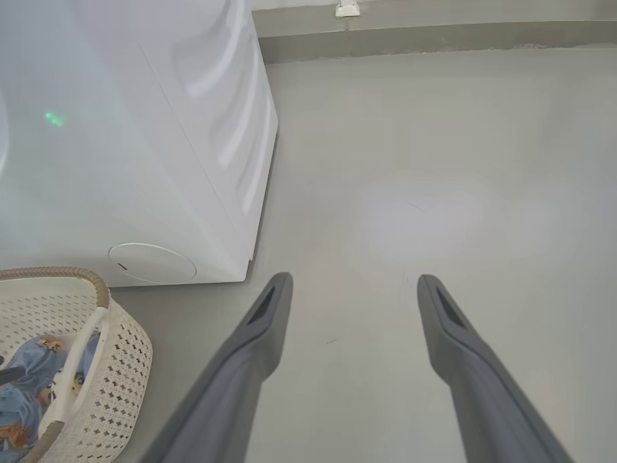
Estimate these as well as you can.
[INFO] the spot at (262, 130) depth value: 0.587 meters.
[INFO] farther from lens, the round cover at pixel (152, 262) or the spot at (282, 29): The spot at (282, 29).
[INFO] closer to viewer the spot at (144, 361) vs the spot at (270, 202): The spot at (144, 361).
[INFO] extra camera distance the spot at (50, 350) compared to the spot at (360, 389): 0.065 meters.
[INFO] line length the round cover at pixel (152, 262) to the spot at (360, 389): 0.306 meters.
